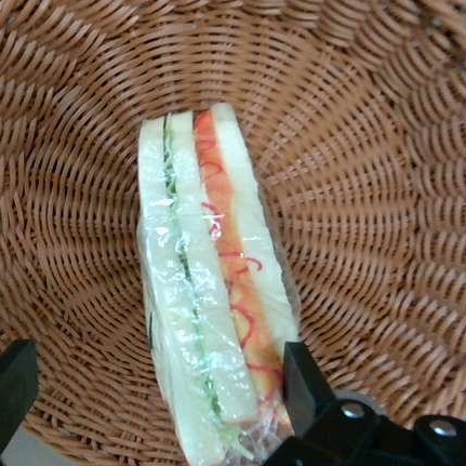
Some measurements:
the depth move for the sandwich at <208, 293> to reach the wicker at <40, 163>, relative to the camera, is farther
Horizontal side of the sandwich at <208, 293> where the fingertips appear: left
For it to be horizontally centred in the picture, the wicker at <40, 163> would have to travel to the right.
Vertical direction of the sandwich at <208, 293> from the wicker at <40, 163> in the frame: down
